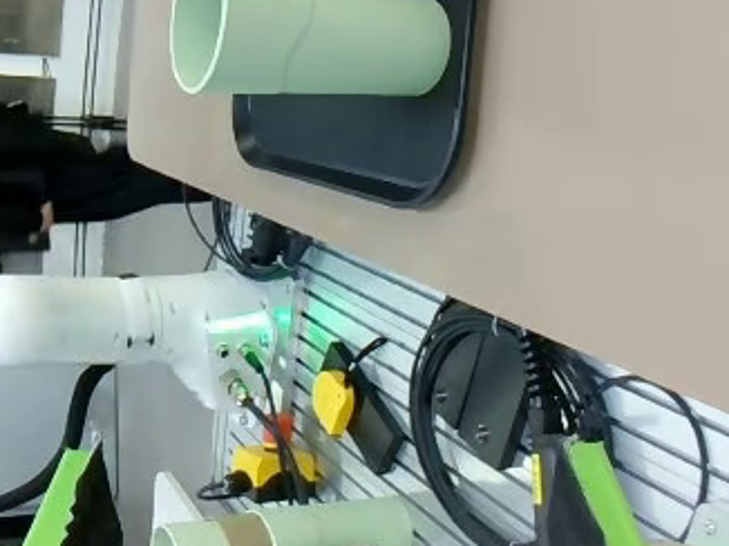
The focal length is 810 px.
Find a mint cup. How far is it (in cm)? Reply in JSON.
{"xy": [260, 23], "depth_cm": 42.0}
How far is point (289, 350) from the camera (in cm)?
98.0
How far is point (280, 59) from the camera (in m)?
0.440
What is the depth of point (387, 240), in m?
0.560
